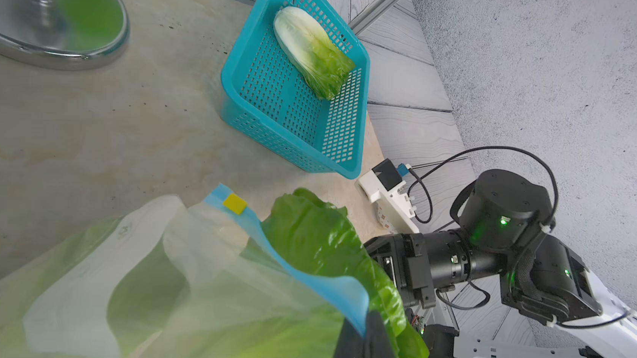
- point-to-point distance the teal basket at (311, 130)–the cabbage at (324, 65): 12.5cm.
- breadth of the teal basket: 26.3cm.
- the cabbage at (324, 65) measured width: 8.9cm.
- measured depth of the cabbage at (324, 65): 50.2cm.
